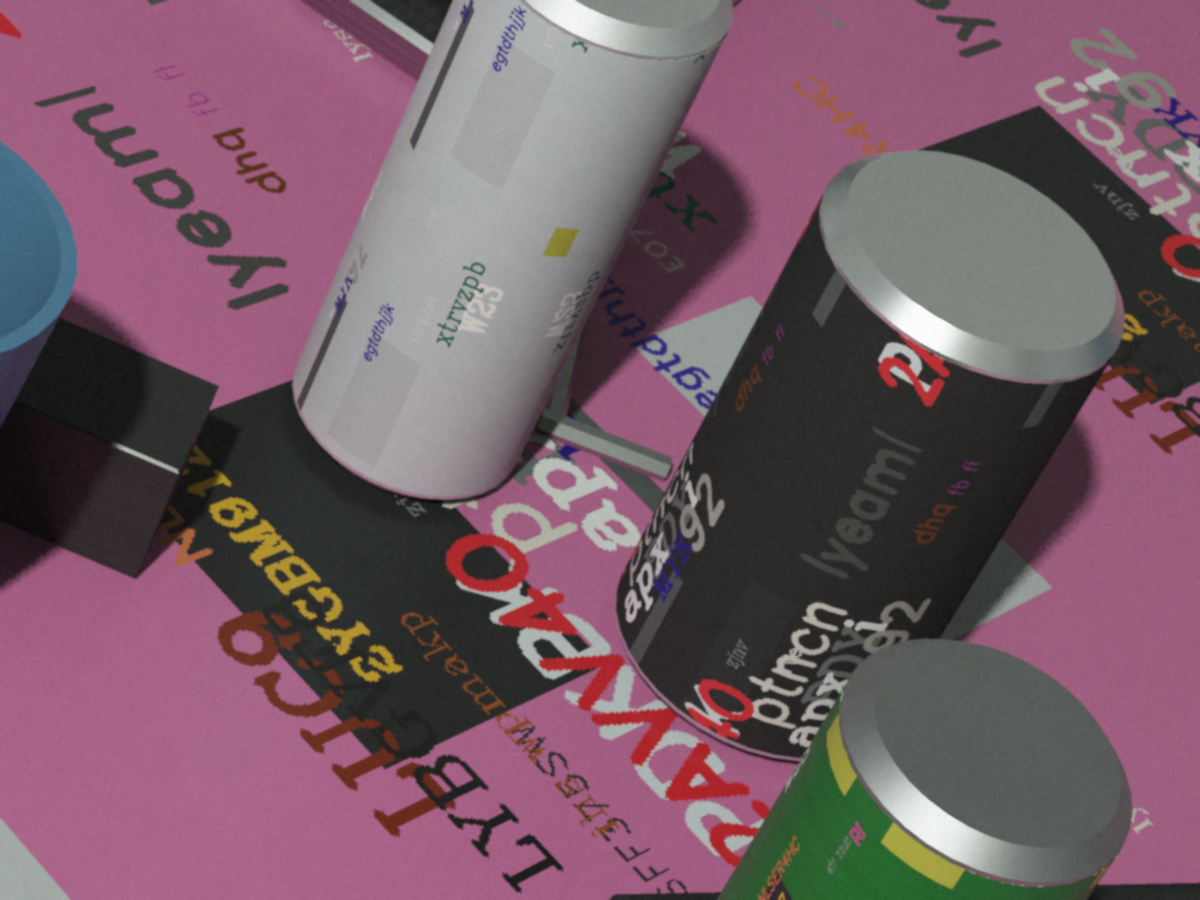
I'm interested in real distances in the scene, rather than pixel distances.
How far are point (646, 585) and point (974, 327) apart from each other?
0.352 ft

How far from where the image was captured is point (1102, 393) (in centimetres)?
95.1

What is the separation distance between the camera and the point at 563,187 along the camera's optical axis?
76.8 centimetres

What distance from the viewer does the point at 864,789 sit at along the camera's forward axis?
0.62 m

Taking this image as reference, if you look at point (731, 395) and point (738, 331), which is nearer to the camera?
point (731, 395)

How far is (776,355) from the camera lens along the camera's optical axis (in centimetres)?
76.1

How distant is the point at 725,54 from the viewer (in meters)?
1.00

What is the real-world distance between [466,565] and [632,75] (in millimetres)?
126

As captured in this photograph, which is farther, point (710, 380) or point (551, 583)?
point (710, 380)

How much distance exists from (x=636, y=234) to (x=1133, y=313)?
140 millimetres

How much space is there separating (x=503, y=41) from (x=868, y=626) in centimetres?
14.1

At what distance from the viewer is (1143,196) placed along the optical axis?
1023mm

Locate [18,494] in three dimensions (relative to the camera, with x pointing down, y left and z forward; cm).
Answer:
(0.9, 11.8, 77.3)

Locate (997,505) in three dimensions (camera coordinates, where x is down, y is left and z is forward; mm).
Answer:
(11, -80, 767)

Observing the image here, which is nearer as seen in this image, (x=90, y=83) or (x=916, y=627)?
(x=916, y=627)

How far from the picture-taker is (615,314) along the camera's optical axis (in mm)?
902

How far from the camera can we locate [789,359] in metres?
0.76
